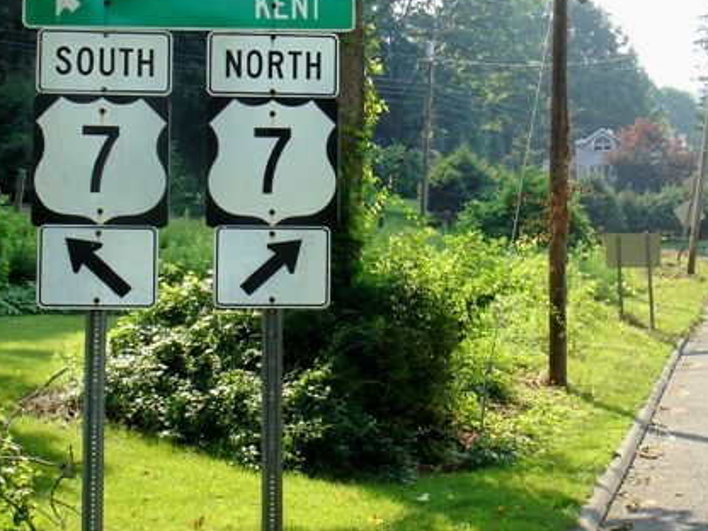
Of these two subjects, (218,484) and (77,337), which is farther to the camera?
(77,337)

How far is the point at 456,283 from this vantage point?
12.3 meters

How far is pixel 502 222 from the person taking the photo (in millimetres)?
43589

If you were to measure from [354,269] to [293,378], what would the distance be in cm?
153

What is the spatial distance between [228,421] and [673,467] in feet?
14.8

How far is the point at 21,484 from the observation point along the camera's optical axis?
463cm

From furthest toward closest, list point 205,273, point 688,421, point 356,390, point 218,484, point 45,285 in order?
point 688,421 → point 205,273 → point 356,390 → point 218,484 → point 45,285

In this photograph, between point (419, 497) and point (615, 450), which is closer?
point (419, 497)

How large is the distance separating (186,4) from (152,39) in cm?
26

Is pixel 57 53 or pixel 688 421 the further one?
pixel 688 421

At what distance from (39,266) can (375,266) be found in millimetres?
6787

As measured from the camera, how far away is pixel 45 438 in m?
9.76

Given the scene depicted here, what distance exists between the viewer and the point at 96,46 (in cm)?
578

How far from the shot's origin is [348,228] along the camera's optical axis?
11994 mm

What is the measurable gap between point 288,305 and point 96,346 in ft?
3.05

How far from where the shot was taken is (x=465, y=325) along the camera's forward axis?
40.4 ft

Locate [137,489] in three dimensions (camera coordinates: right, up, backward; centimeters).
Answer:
(-150, -155, -857)

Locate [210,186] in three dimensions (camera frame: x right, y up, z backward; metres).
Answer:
(-0.67, 0.37, -5.70)

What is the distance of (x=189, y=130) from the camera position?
53.4 meters

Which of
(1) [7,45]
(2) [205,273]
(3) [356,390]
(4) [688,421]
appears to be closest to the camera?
(3) [356,390]

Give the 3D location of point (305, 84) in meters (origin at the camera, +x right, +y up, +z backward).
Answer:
(-0.23, 0.85, -5.75)

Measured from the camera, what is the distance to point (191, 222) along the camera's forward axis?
125 ft

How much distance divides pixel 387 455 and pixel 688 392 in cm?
909
